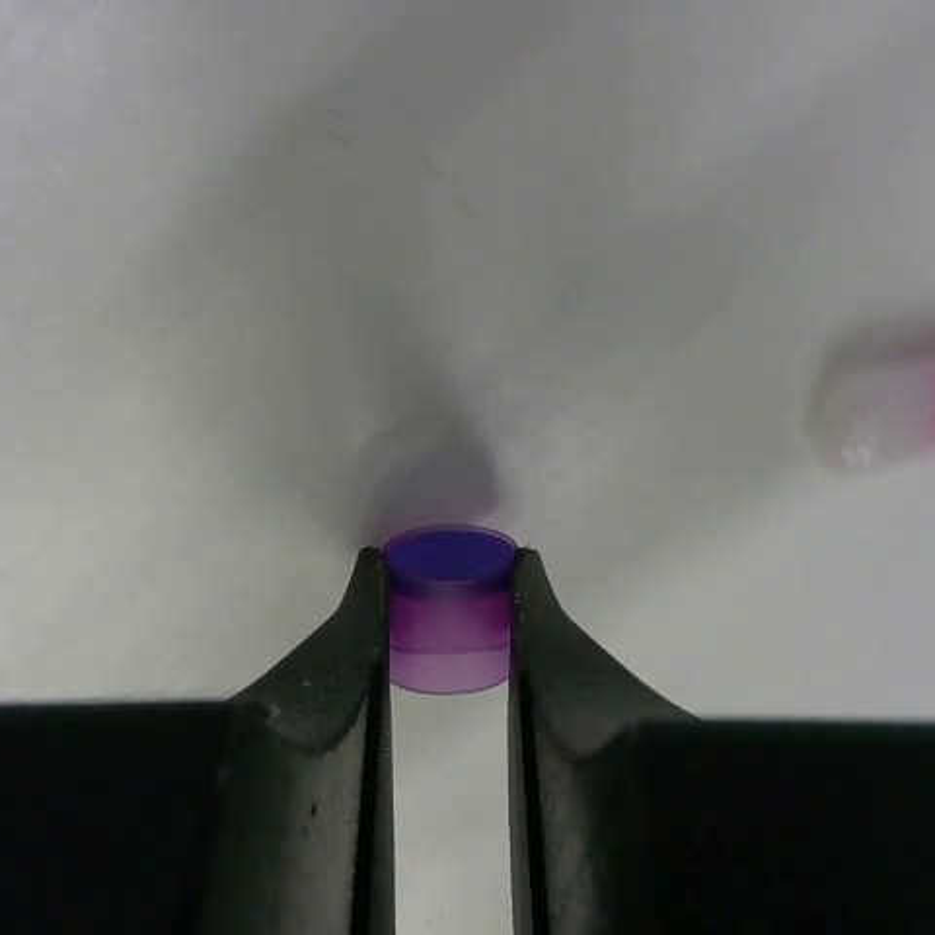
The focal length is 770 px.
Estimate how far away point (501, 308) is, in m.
0.129
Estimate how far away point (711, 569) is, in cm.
18.7
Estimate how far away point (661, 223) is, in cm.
12.7
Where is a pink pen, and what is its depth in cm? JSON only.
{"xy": [900, 408], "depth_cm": 16.5}
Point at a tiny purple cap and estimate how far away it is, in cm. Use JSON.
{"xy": [448, 569], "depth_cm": 13.5}
